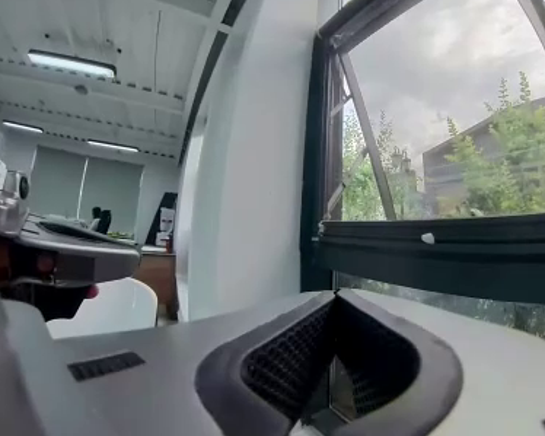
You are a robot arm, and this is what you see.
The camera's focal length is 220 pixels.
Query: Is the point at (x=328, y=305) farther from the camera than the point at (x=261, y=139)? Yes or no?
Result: no
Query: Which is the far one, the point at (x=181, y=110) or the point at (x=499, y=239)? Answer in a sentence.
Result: Of the point at (x=181, y=110) and the point at (x=499, y=239), the more remote from the camera is the point at (x=181, y=110).
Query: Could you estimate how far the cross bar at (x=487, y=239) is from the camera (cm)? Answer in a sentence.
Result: In this image, the depth of the cross bar at (x=487, y=239) is roughly 23.5 cm.
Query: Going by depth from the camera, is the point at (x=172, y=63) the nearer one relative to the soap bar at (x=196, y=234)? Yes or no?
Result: I'd need a view that shows the soap bar, and this one doesn't.
